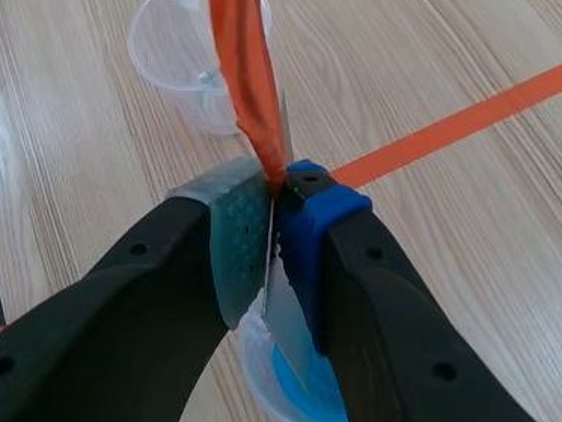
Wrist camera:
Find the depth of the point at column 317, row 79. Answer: approximately 17.8 inches
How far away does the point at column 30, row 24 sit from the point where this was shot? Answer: approximately 20.7 inches
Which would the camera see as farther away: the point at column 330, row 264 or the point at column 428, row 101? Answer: the point at column 428, row 101
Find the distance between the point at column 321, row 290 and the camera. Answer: approximately 4.3 inches
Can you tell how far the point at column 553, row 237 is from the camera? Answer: approximately 14.9 inches
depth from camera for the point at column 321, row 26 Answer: approximately 18.4 inches
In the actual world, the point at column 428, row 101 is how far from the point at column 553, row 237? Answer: approximately 5.2 inches
